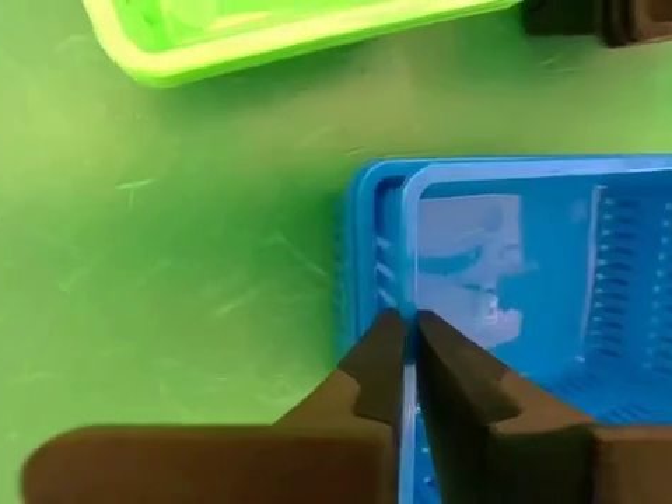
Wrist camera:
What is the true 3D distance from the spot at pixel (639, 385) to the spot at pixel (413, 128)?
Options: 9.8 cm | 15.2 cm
15.2 cm
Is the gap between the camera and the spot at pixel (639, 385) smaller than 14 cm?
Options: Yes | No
No
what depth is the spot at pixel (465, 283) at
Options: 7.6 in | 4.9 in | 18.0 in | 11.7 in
7.6 in
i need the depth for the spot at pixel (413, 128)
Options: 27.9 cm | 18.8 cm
18.8 cm
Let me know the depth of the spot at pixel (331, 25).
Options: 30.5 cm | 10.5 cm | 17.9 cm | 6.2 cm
10.5 cm
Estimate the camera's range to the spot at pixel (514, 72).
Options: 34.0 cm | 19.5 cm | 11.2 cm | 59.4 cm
19.5 cm
